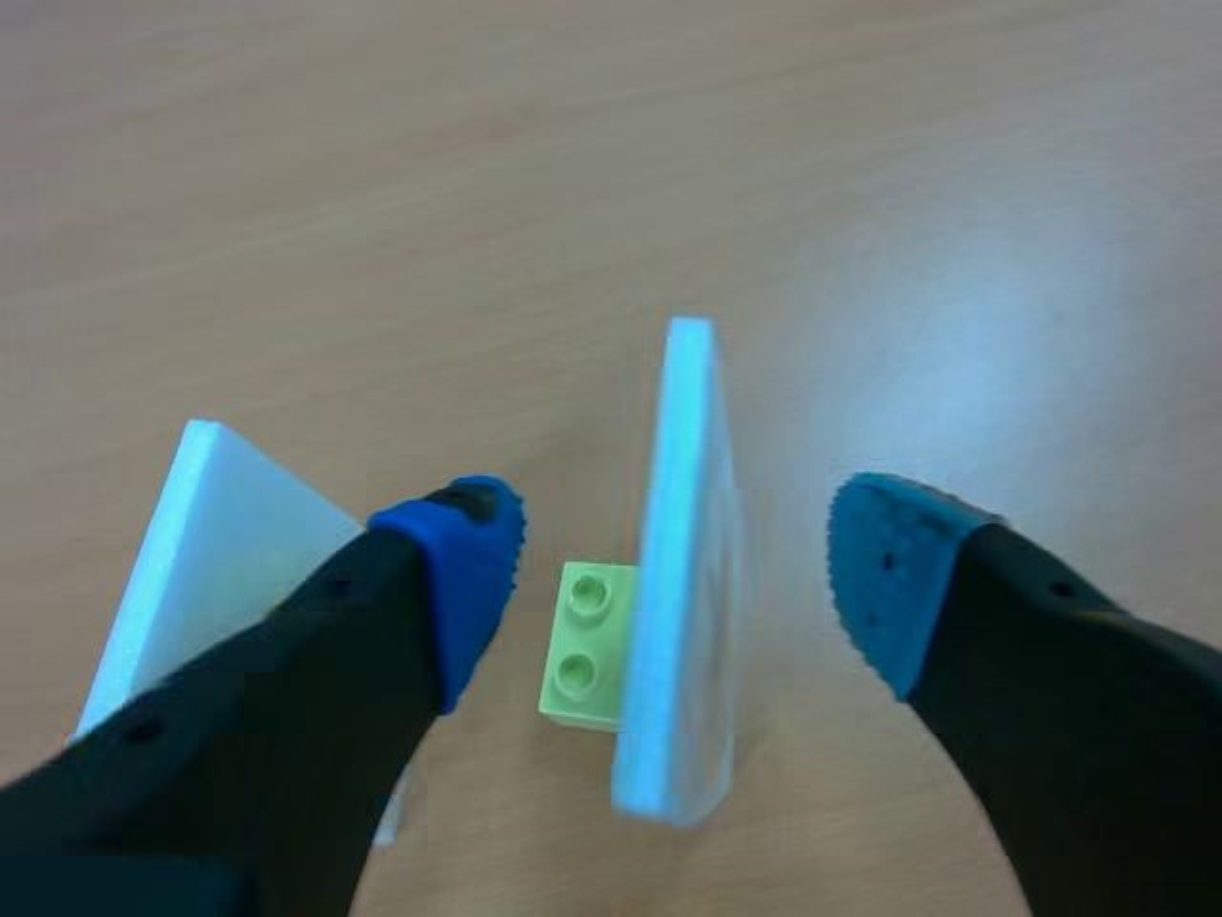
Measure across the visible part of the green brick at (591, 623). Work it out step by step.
True size ≈ 3.4 cm
Endpoints: (576, 727), (600, 564)
Apparent size = √((600 - 576)² + (727 - 564)²) = 165 px
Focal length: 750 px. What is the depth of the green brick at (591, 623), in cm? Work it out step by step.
Depth = focal length × true size / apparent size = 750 × 3.4 / 165 = 15.5 cm
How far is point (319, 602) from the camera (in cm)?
9.4
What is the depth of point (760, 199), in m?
0.211
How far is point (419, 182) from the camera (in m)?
0.230
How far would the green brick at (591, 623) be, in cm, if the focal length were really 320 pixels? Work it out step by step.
Depth = focal length × true size / apparent size = 320 × 3.4 / 165 = 6.6 cm
